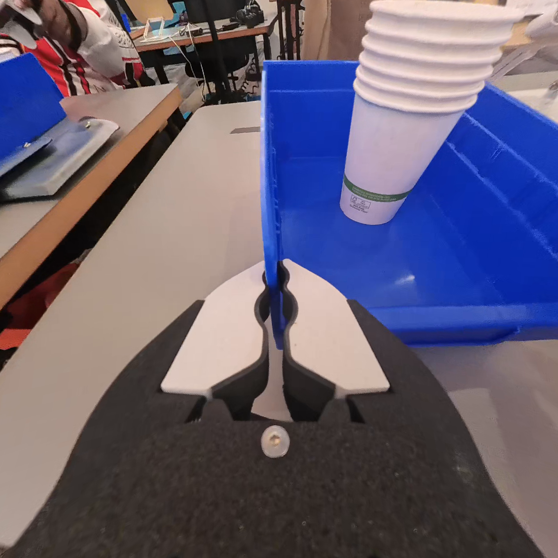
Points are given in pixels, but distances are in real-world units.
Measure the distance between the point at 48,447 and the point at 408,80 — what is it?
1.187 ft

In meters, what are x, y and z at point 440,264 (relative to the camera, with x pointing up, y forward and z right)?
(0.013, 0.219, 0.151)

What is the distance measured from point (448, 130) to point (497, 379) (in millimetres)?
188

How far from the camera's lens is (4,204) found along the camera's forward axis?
31.3 cm

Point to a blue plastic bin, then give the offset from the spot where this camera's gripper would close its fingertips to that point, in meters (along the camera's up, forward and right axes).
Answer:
[452,272], offset (-0.003, 0.071, 0.160)

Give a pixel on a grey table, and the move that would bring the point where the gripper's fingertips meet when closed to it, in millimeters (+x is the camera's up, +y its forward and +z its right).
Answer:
(181,241), offset (39, 158, -125)

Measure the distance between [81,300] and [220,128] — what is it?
1.439 ft

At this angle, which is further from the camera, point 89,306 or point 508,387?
point 89,306

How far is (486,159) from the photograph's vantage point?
21.2 cm

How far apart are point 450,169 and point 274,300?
257 millimetres

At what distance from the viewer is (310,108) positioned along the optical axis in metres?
0.280

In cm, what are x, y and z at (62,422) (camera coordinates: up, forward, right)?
(-11.4, 18.7, -17.3)

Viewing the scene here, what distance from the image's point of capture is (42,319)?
25.0cm

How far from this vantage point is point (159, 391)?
6.2 centimetres

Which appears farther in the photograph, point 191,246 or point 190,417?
point 191,246

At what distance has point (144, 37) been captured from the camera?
6.107 feet

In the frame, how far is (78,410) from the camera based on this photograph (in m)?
0.191

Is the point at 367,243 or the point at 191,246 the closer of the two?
the point at 367,243

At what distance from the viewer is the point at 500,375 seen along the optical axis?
17.3 cm
